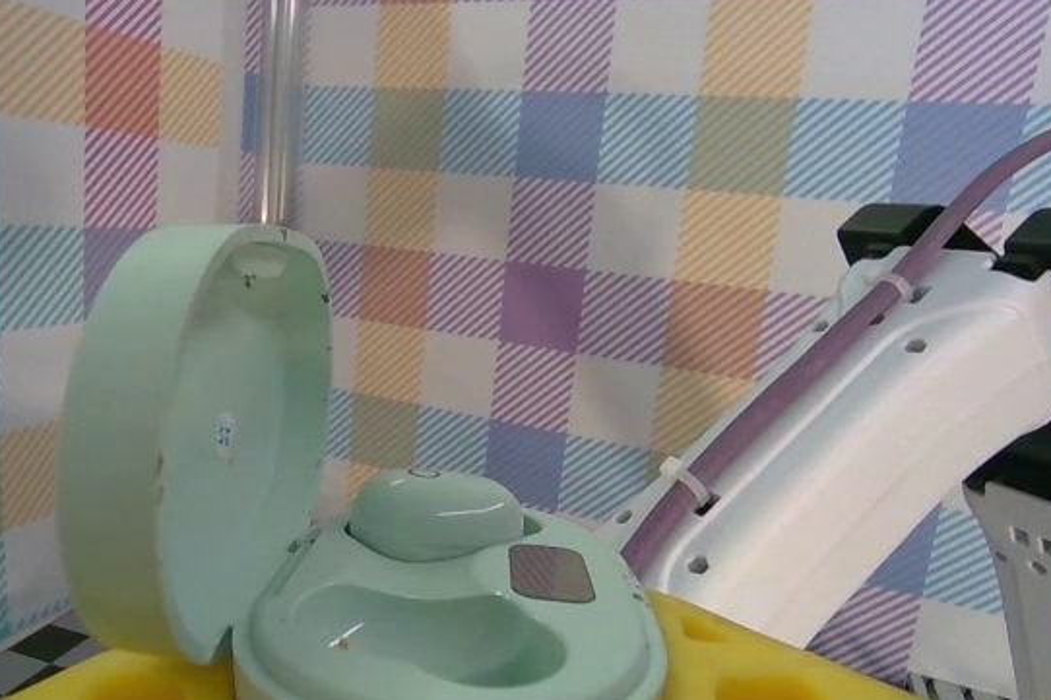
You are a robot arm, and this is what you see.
Of the left or right border of the picture, which does the lid sit nearer to?
1. right
2. left
=> 2. left
If the image were wrongly displayed as its mirror image, which way would one look from the lid to find the pale green earbud at 412,514, left or right?
1. left
2. right
=> 1. left
